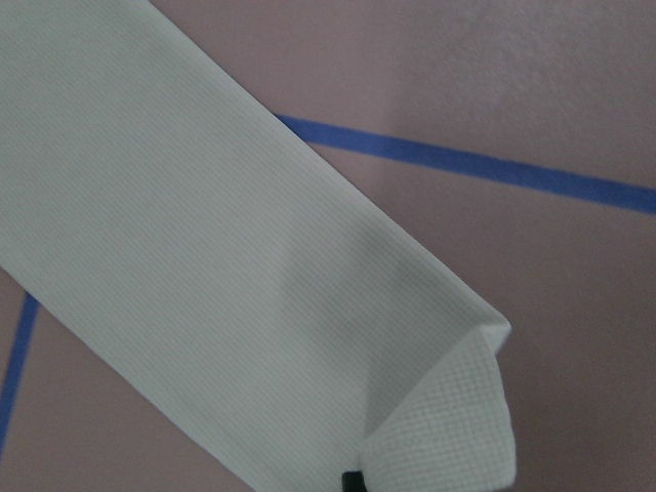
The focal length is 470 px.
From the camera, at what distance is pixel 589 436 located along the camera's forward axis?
0.193 meters

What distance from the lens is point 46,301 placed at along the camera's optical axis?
0.807ft

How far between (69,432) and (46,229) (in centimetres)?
10.5

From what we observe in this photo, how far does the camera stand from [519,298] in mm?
201

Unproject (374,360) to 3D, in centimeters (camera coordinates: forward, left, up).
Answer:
(21.0, -2.0, -5.1)

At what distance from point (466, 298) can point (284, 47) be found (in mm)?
146

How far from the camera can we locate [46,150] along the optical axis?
0.252 metres

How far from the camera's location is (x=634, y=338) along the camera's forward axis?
0.629ft

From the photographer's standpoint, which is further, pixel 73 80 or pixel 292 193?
pixel 73 80

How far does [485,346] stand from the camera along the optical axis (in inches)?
7.63

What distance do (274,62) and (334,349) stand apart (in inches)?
5.49

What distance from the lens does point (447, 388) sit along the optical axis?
184mm

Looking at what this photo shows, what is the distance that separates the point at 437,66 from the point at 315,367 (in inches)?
5.79

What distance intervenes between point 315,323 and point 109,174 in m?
0.131

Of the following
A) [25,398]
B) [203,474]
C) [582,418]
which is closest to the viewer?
[582,418]

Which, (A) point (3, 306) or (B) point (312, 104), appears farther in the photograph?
(A) point (3, 306)

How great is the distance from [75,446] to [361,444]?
146 millimetres

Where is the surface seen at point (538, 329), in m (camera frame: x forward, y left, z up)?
(0.199, -0.088, -0.036)

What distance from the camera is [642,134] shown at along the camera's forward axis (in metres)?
0.195

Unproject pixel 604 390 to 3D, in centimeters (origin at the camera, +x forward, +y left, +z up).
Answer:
(19.3, -11.2, -5.9)

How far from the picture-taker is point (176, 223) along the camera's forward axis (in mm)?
234

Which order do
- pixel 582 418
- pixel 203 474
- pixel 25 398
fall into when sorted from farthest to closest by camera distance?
1. pixel 25 398
2. pixel 203 474
3. pixel 582 418

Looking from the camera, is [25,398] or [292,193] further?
[25,398]
